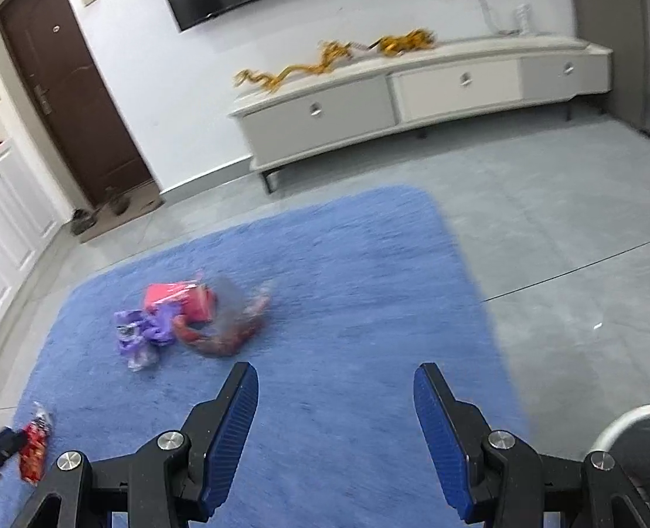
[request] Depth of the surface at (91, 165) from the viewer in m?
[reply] It's about 2.14 m away.
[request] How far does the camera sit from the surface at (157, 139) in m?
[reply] Roughly 1.59 m from the viewpoint.
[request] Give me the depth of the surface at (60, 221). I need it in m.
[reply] The depth is 2.14 m.
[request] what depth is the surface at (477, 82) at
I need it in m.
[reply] The surface at (477, 82) sits about 1.26 m away.
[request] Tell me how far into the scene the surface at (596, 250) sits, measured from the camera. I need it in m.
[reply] I'd estimate 0.79 m.
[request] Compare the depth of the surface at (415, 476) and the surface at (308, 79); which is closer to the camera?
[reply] The surface at (415, 476) is nearer.
